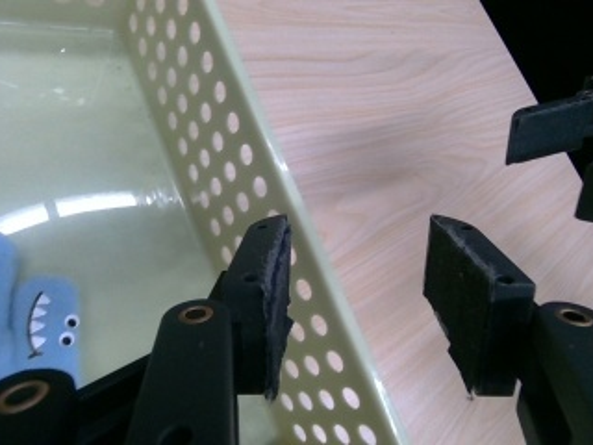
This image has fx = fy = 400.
Comparing how far the spot at pixel (x=369, y=232) and the spot at pixel (x=451, y=279) are from the camera, the nearer is the spot at pixel (x=451, y=279).
In terms of distance to the camera, between the spot at pixel (x=428, y=108) and the spot at pixel (x=73, y=28) the larger belongs to the spot at pixel (x=428, y=108).
The distance between the camera and the spot at pixel (x=86, y=312) comes out to 0.181 m.
The spot at pixel (x=493, y=62) is at a depth of 0.507 m.
The range from the camera to the spot at pixel (x=312, y=212) is 0.266 m.
